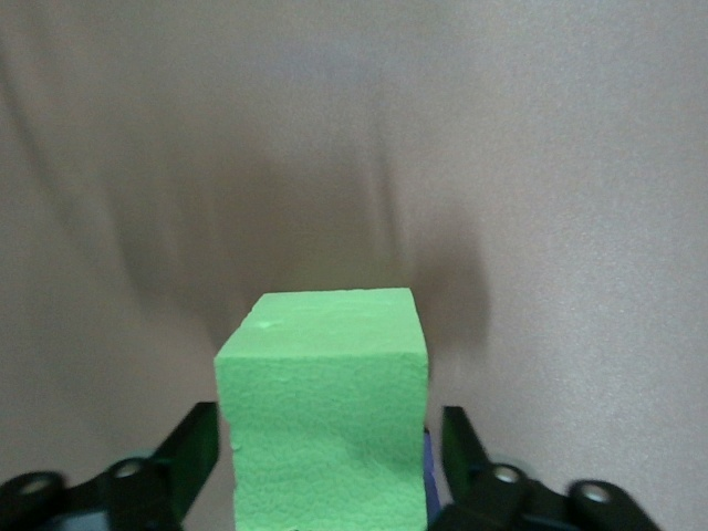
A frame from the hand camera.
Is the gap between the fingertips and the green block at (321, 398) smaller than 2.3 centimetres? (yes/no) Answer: no
